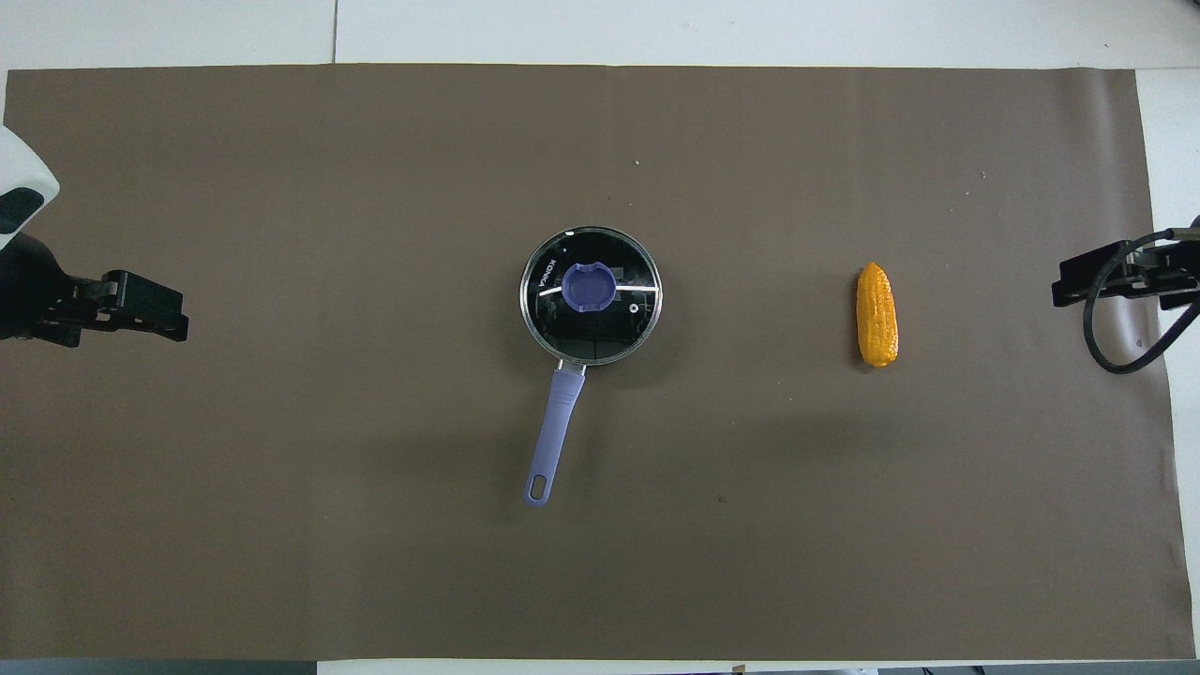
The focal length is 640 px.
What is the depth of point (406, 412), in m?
0.847
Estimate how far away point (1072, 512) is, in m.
0.836
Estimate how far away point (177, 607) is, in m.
0.810
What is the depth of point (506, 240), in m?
0.875
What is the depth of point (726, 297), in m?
0.861
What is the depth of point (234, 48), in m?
0.913
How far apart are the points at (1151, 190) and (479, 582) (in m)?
1.044
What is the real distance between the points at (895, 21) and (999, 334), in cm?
46.3
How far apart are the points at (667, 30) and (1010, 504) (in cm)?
79.2
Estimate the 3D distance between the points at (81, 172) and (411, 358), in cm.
53.1
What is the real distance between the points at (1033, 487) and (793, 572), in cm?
33.7
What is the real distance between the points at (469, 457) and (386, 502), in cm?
12.1
